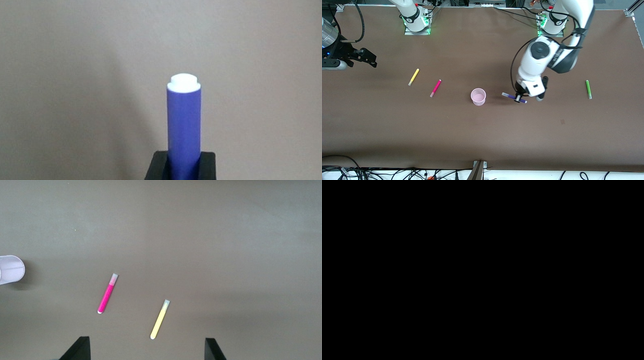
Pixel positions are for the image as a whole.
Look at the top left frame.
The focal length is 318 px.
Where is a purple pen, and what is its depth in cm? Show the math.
Location: (183, 138)
Edge pixels: (168, 158), (199, 158)
Span in the image = 199 - 168 = 31 px
Physical span: about 1.4 cm
Distance from the camera = focal length * physical span / span in the image = 318 * 1.4 / 31 = 14.4 cm
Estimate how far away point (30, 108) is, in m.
0.34
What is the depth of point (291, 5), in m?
0.39
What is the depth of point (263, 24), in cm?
38.6
